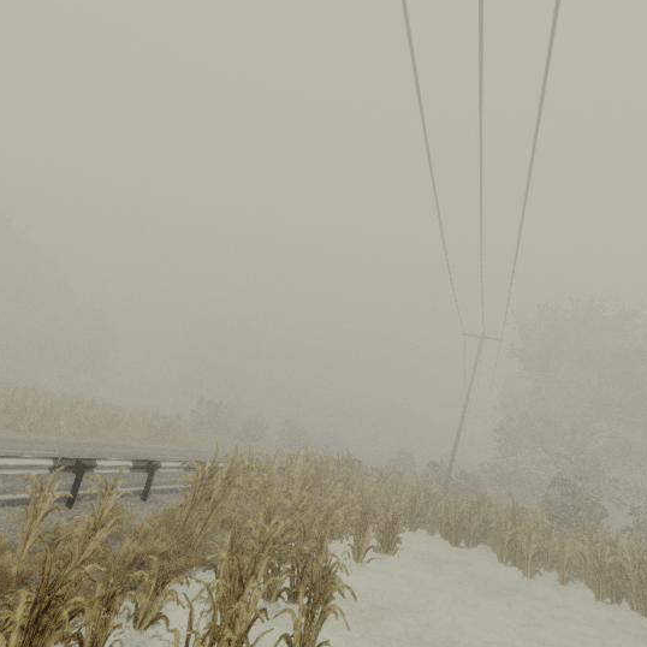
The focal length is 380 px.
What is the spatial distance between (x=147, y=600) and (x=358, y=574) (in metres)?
5.90

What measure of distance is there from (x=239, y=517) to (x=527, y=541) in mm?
8666

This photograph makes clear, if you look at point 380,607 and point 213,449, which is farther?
point 213,449

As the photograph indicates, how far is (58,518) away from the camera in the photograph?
274 inches

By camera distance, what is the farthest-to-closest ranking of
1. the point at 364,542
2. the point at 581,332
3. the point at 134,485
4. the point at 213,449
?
the point at 581,332, the point at 213,449, the point at 134,485, the point at 364,542

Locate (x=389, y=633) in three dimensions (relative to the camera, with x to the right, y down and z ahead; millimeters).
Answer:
(1243, 5902, 7023)

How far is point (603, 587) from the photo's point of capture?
10321mm

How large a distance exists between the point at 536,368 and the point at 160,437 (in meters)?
30.2

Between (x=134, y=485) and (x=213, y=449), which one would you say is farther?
(x=213, y=449)

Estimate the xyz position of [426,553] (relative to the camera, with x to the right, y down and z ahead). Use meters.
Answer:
(3.50, 7.88, 12.72)

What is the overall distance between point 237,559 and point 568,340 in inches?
1236

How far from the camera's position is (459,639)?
7.41 meters

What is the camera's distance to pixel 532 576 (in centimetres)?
1101

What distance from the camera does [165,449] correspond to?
18502 millimetres

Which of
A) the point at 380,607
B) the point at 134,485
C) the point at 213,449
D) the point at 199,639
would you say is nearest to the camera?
the point at 199,639

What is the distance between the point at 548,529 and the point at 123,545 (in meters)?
13.2

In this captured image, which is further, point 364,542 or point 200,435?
point 200,435

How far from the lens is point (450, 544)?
43.1 ft

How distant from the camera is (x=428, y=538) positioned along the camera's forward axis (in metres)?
14.5
